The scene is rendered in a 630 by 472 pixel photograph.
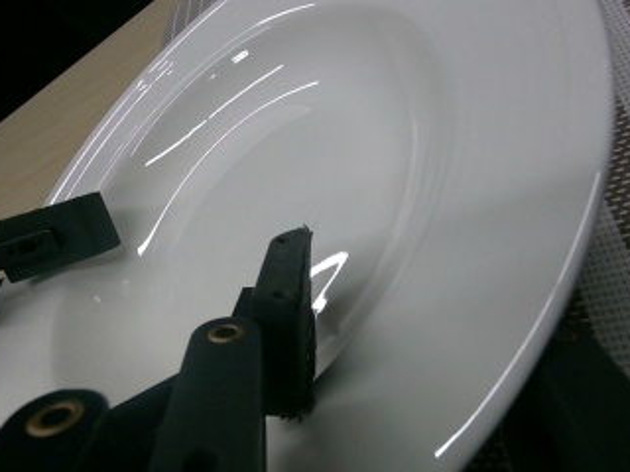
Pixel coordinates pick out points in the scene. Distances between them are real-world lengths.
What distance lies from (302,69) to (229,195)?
61mm

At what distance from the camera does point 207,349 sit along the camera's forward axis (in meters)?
0.066

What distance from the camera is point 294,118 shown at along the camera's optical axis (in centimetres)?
17.5

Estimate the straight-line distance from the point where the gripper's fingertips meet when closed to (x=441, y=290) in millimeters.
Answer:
42

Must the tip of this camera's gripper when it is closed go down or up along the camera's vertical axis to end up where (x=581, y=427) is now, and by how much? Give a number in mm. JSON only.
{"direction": "down", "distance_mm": 17}

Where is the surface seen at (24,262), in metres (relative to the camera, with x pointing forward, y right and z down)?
(0.162, -0.108, 0.010)

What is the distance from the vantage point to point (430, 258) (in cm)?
7.5

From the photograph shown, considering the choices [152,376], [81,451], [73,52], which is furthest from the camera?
[73,52]

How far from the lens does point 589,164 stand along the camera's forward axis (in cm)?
6.0

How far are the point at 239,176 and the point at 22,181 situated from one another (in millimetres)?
305

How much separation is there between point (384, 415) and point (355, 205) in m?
0.069

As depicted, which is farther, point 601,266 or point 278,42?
point 278,42

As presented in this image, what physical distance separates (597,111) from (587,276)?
0.151 feet

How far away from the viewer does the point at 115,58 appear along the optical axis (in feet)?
1.337

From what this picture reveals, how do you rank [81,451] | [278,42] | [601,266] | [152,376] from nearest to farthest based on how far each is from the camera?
[81,451] → [601,266] → [152,376] → [278,42]

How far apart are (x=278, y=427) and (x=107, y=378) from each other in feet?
0.378

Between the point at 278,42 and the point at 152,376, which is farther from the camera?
the point at 278,42

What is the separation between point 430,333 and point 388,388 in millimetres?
11

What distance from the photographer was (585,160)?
6.0cm

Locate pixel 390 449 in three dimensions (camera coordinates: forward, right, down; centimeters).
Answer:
(6.4, 1.1, 3.2)

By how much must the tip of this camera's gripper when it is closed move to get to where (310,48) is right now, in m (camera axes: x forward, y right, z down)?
(0.061, -0.014, -0.083)

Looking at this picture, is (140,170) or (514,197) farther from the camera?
(140,170)

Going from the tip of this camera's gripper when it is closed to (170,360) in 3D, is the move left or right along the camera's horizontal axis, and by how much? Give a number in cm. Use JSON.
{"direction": "left", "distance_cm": 6.6}

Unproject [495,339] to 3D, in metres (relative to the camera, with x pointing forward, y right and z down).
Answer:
(0.061, 0.026, 0.015)

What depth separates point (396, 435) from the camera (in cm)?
6.4

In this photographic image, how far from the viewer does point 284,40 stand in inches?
7.03

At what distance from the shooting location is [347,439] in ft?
0.226
